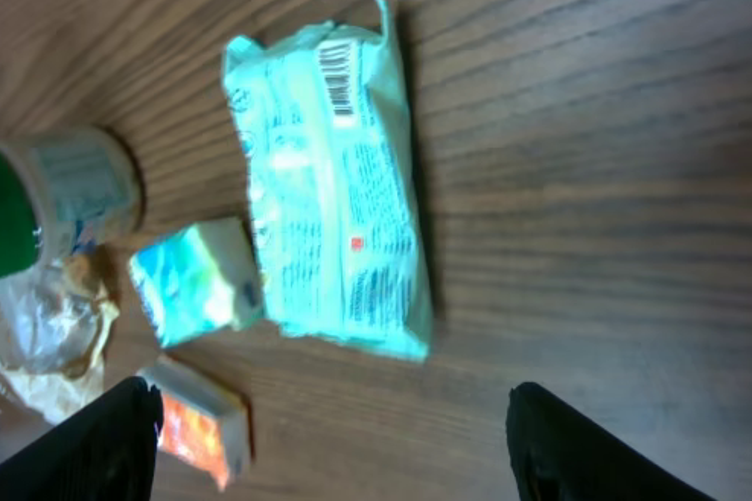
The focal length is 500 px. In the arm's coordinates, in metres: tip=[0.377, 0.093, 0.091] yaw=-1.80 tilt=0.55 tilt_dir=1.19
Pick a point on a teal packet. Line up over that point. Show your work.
Teal packet: pixel (315, 87)
Where the gripper would land: (492, 240)
Gap right in the image ≈ -0.059 m
Gap up in the image ≈ 0.052 m
Image right, in the arm's axes = (cos(yaw), sin(yaw)) = (cos(-1.80), sin(-1.80)) = (-0.227, -0.974)
Image up, in the arm's axes = (-sin(yaw), cos(yaw)) = (0.974, -0.227)
Move = gap right · image right + gap up · image up = -0.059 · (-0.227, -0.974) + 0.052 · (0.974, -0.227) = (0.064, 0.046) m
Target = tip + move = (0.377, 0.093) + (0.064, 0.046) = (0.441, 0.139) m
Length of the move = √(0.064² + 0.046²) = 0.079 m
Lined up to begin with (within 0.02 m)? 0.079 ≥ 0.02, so no
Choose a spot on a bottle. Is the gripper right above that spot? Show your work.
Bottle: pixel (29, 198)
Where the gripper would land: (492, 240)
Gap right in the image ≈ -0.196 m
Gap up in the image ≈ -0.002 m
Image right, in the arm's axes = (cos(yaw), sin(yaw)) = (cos(-1.80), sin(-1.80)) = (-0.227, -0.974)
Image up, in the arm's axes = (-sin(yaw), cos(yaw)) = (0.974, -0.227)
Move = gap right · image right + gap up · image up = -0.196 · (-0.227, -0.974) + (-0.002) · (0.974, -0.227) = (0.043, 0.191) m
Target = tip + move = (0.377, 0.093) + (0.043, 0.191) = (0.420, 0.284) m
Length of the move = √(0.043² + 0.191²) = 0.196 m
Lined up (within 0.02 m)? 0.196 ≥ 0.02, so no
